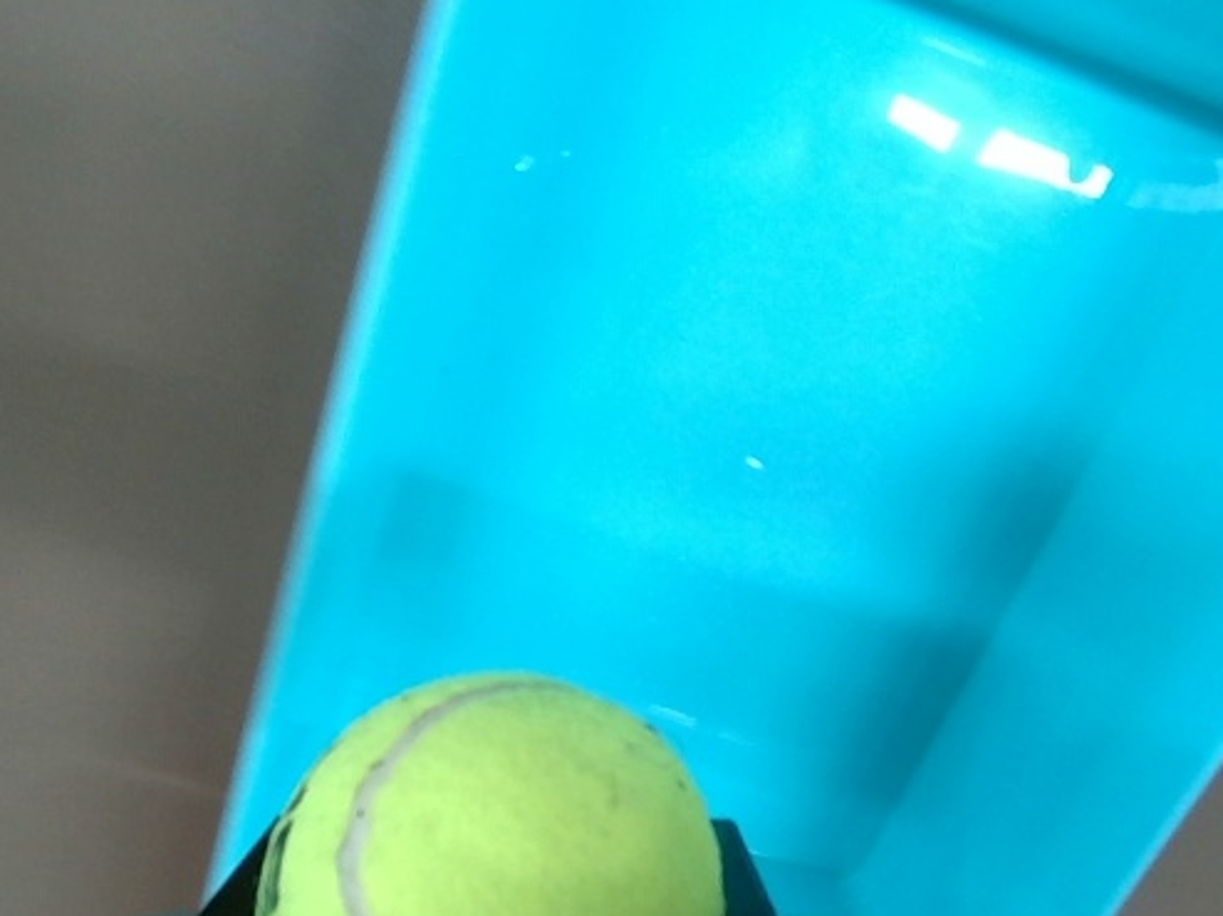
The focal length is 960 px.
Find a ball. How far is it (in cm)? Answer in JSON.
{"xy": [488, 894], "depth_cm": 11.6}
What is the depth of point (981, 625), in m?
0.345
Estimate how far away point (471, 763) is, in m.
0.128
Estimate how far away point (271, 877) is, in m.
0.125
